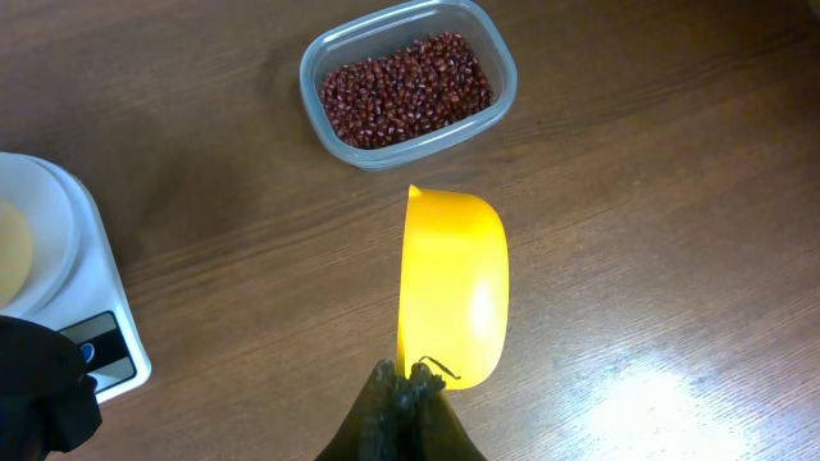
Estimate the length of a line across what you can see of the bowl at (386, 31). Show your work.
Physical size ~ 16.4 cm
Opposite edges: (310, 119), (505, 43)
Size in pixels = sqrt((505 - 310)**2 + (119 - 43)**2) = 209 px
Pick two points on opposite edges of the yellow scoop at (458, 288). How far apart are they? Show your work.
Physical size ~ 2.6 cm
Opposite edges: (402, 285), (508, 291)
Size in pixels = sqrt((508 - 402)**2 + (291 - 285)**2) = 106 px
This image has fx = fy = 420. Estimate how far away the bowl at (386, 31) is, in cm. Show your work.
Depth = focal length * physical size / size in pixels = 420 * 16.4 / 209 = 33.0 cm
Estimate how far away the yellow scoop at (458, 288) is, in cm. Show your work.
Depth = focal length * physical size / size in pixels = 420 * 2.6 / 106 = 10.3 cm
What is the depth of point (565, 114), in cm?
39.8
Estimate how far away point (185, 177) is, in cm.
36.7
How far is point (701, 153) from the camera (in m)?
0.395
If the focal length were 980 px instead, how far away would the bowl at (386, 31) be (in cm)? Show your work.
Depth = focal length * physical size / size in pixels = 980 * 16.4 / 209 = 76.9 cm
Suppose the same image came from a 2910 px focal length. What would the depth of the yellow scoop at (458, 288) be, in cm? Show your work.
Depth = focal length * physical size / size in pixels = 2910 * 2.6 / 106 = 71.4 cm
